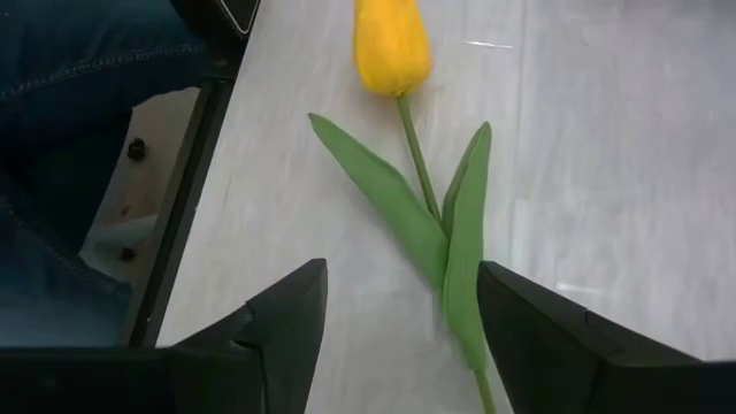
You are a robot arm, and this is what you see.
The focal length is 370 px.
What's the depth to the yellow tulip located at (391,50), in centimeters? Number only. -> 15.5
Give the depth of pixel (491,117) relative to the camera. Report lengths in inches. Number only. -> 7.0
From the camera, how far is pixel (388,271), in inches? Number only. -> 6.2
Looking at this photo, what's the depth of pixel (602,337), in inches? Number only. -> 2.5
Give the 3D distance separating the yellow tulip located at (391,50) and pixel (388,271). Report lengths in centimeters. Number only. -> 9.3
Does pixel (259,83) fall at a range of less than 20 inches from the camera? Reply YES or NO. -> YES
